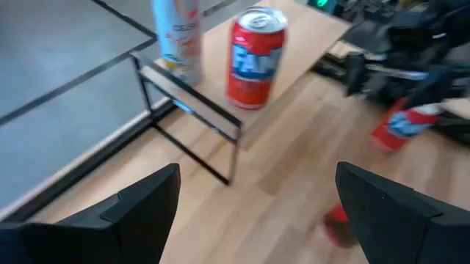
**Question:** After rotating the frame by 180°, which direction from the red cola can at pixel 405,123, right or left, would you look to find the taller white can at pixel 177,14?
**Answer:** right

**Question:** If I exchange the positions of the red cola can at pixel 405,123 and the taller white can at pixel 177,14, which way does the red cola can at pixel 405,123 travel in this photo, right or left?
**Answer:** left

